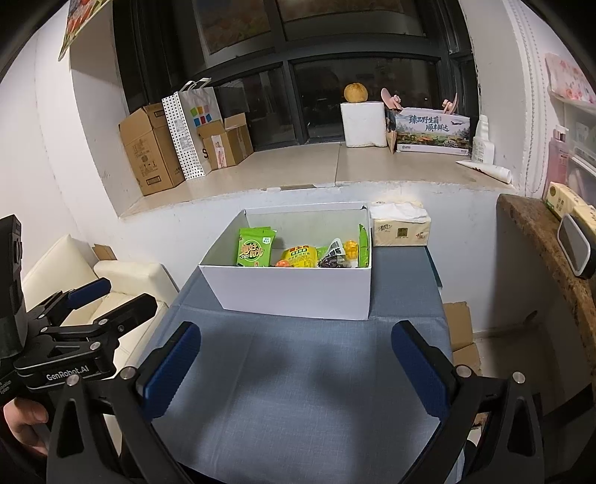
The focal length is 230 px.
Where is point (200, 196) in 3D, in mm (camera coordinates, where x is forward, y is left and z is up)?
(664, 297, 194)

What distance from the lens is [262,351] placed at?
0.359 meters

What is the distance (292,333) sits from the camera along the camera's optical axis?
37.8 centimetres

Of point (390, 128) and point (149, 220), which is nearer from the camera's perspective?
point (390, 128)

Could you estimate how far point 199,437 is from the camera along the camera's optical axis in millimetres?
243

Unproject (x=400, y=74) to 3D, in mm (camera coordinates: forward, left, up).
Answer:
(672, -460, 796)

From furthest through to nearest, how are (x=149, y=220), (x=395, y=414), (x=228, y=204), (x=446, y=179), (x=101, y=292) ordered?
(x=149, y=220)
(x=228, y=204)
(x=446, y=179)
(x=395, y=414)
(x=101, y=292)

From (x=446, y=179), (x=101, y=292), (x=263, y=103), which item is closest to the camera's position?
(x=101, y=292)

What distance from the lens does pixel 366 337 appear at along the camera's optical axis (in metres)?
0.343

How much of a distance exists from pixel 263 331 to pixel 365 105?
2.632 ft

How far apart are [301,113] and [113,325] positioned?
3.505ft

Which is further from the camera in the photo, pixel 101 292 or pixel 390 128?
pixel 390 128

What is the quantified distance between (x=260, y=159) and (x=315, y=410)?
2.934 ft

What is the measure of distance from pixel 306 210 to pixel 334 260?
13.5 cm

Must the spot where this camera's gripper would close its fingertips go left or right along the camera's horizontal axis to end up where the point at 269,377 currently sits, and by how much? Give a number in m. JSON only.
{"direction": "left", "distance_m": 0.040}

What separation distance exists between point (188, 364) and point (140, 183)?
3.621 feet

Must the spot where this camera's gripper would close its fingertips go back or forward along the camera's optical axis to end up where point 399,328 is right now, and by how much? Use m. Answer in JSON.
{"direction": "back", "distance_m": 0.027}

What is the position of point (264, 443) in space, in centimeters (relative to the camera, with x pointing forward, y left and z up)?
(23.5, 4.0, -25.3)

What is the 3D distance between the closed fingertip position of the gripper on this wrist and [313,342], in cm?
25.1

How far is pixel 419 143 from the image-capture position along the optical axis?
65.4 centimetres

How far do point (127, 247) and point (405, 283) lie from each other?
1134mm

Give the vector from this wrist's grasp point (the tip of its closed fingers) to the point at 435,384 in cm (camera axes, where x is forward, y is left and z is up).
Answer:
(-6.5, -5.2, -1.1)

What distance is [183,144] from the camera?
791 mm

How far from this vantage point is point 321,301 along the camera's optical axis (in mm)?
356

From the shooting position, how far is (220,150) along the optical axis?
0.852 meters

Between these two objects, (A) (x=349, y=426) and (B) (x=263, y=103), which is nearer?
(A) (x=349, y=426)

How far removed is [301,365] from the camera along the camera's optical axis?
32.7 cm
